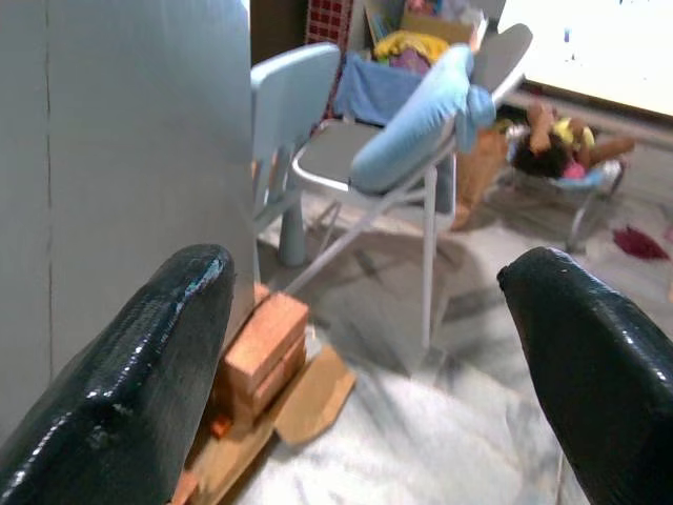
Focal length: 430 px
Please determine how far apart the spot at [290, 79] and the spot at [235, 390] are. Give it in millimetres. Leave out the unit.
648

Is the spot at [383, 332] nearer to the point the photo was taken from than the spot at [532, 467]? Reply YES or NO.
NO

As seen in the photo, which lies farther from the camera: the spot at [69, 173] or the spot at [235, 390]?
spot at [235, 390]

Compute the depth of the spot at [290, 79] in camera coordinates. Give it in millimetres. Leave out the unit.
872

